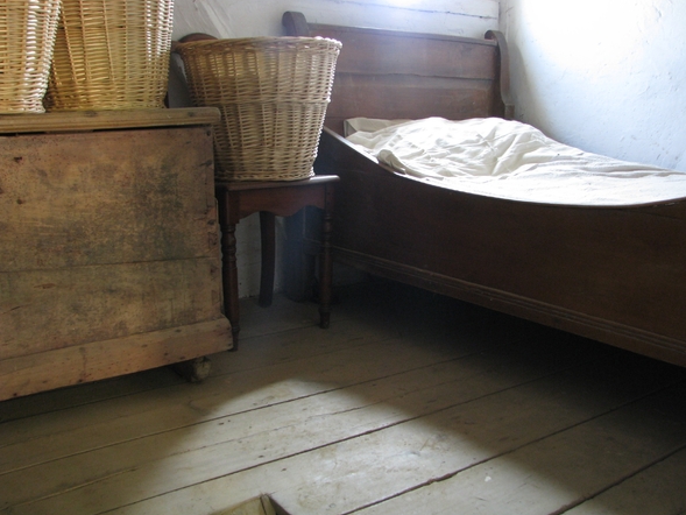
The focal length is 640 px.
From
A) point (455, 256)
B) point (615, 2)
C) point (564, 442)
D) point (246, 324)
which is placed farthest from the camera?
point (615, 2)

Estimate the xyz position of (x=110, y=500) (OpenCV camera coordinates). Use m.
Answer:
(-0.41, 0.43, 1.13)

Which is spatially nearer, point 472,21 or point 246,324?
point 246,324

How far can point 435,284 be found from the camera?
5.82 ft

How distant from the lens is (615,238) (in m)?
1.34

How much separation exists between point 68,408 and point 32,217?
46 centimetres

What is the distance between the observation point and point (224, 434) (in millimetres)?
1369

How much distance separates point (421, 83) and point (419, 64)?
0.07 metres

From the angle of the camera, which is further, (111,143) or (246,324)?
(246,324)

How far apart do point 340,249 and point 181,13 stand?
0.91 meters

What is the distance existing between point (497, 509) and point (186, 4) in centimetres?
175

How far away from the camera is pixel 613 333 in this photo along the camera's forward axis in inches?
53.9

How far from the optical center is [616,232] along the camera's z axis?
52.5 inches

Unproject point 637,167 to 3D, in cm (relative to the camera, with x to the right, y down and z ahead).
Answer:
(89, -27, 194)

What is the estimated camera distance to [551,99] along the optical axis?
8.91ft

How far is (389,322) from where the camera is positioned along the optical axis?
2.12 m

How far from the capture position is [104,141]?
1.38 meters

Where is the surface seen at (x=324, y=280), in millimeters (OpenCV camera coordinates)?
(-58, 71, 1997)

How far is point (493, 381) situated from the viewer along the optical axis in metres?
1.66

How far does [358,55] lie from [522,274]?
1.18 meters

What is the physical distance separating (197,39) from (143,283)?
2.98 feet

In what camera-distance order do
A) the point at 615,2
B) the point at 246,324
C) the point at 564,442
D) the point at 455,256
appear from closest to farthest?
the point at 564,442 → the point at 455,256 → the point at 246,324 → the point at 615,2

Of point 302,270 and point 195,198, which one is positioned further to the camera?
point 302,270
